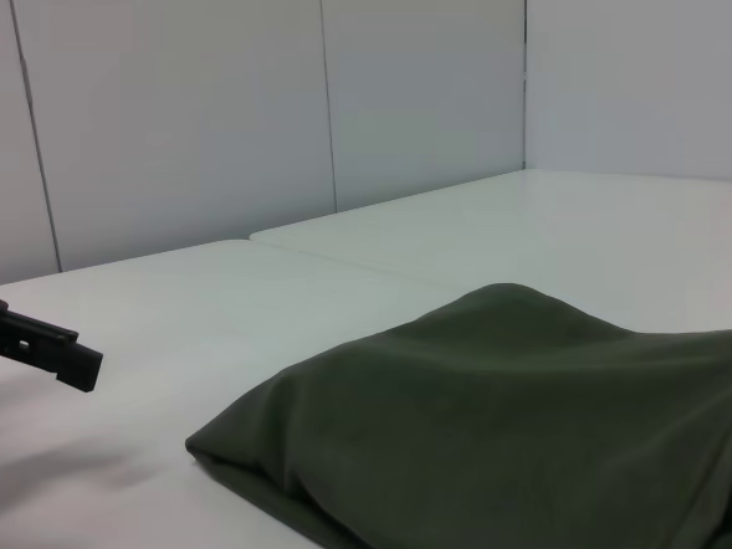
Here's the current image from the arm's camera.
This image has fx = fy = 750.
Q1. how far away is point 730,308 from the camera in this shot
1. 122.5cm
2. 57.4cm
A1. 2

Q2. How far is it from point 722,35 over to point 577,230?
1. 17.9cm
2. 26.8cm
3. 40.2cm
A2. 3

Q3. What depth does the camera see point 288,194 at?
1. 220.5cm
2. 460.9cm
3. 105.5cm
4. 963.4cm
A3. 3

